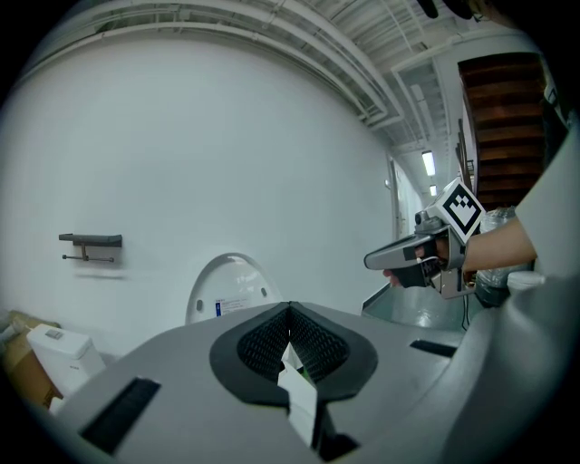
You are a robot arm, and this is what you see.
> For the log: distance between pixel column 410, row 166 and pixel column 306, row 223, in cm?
393.5
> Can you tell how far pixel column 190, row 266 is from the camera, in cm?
48.9
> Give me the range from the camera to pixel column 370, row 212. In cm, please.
128.0
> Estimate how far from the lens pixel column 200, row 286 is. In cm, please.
42.7
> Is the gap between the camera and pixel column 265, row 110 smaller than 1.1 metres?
Yes.
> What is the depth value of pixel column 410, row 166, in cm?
265.4
